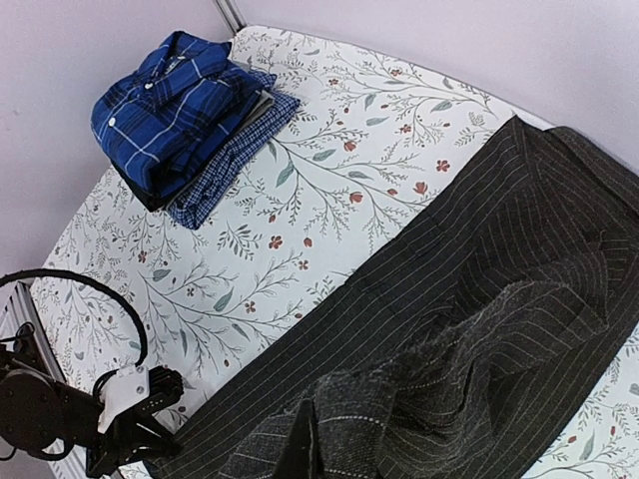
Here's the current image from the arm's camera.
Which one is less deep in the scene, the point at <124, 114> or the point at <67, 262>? the point at <124, 114>
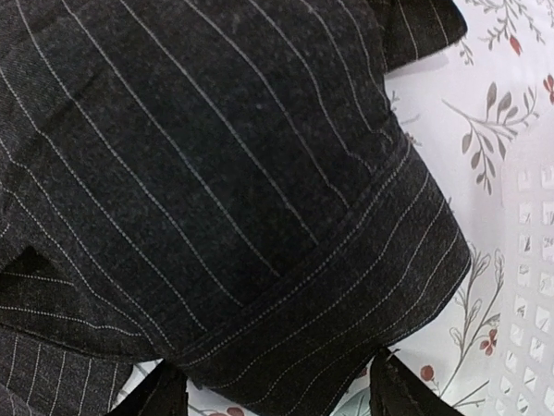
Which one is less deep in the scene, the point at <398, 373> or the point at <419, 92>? the point at <398, 373>
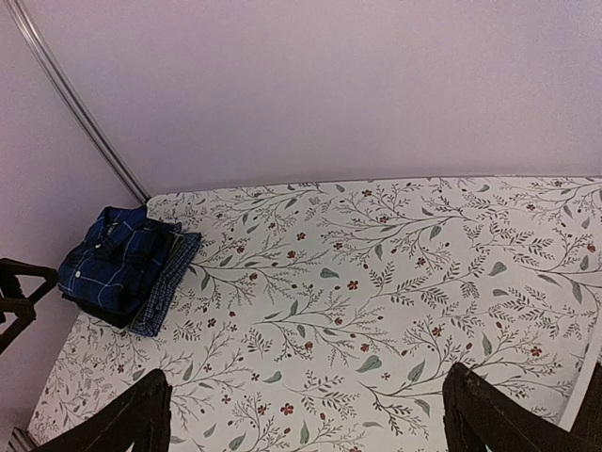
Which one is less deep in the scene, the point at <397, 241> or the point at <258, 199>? the point at <397, 241>
